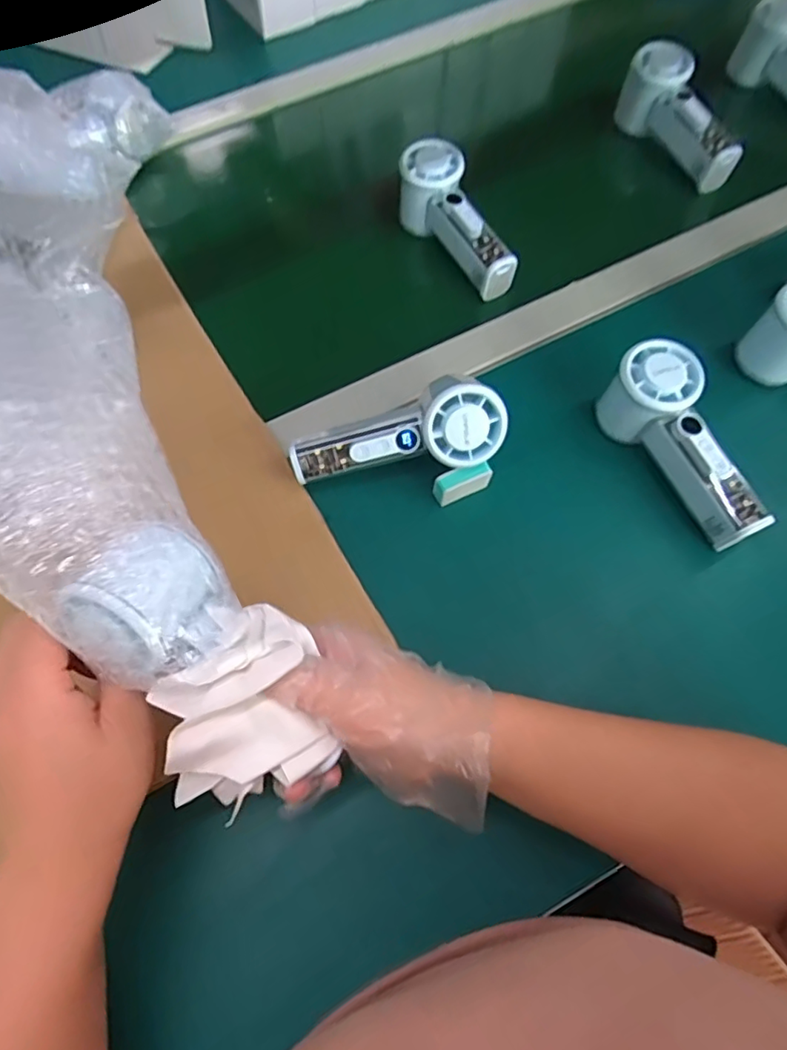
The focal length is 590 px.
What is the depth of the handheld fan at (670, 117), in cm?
58.3
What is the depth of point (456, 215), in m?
0.510
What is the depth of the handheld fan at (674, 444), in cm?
43.5
